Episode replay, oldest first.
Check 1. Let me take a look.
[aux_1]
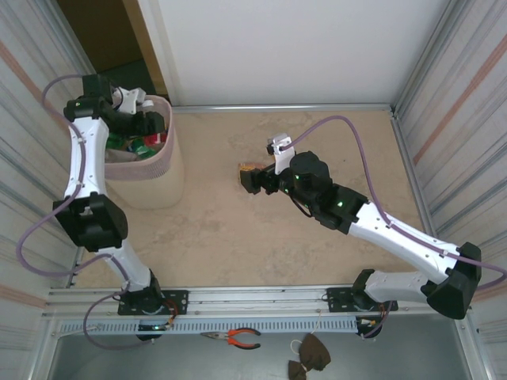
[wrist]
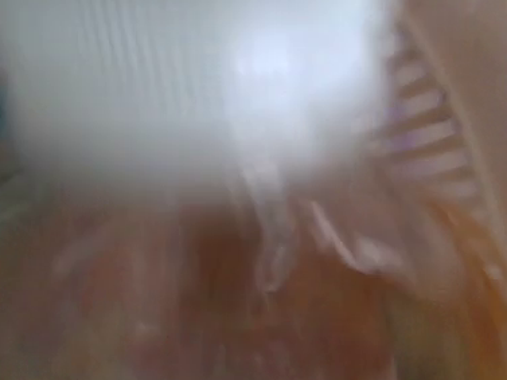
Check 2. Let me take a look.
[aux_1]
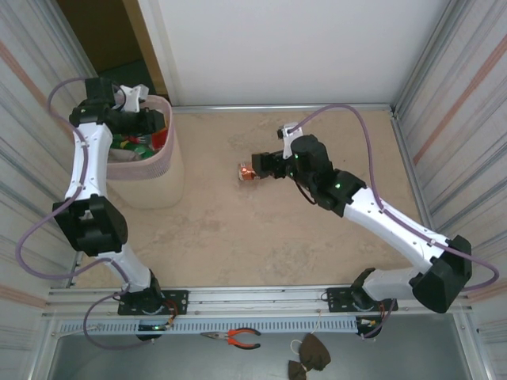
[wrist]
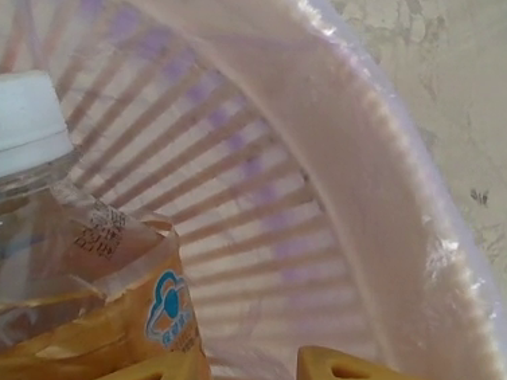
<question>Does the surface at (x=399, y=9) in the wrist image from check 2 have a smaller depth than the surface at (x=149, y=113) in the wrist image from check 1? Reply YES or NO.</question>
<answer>NO</answer>
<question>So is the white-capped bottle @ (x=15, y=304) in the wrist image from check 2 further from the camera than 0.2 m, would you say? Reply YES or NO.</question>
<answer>NO</answer>
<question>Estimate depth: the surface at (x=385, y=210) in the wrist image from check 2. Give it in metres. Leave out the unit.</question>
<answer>0.088</answer>
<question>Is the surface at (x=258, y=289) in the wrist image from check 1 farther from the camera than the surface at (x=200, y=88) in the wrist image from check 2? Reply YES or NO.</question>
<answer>NO</answer>
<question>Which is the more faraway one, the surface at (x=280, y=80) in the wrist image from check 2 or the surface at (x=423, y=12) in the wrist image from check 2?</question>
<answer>surface at (x=423, y=12) in the wrist image from check 2</answer>
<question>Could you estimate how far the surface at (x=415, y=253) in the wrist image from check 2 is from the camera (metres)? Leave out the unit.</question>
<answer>0.086</answer>
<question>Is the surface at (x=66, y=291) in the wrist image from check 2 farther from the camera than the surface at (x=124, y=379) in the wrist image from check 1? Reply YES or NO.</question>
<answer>YES</answer>
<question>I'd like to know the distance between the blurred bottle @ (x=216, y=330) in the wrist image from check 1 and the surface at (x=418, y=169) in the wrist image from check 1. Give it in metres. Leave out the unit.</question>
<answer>0.057</answer>
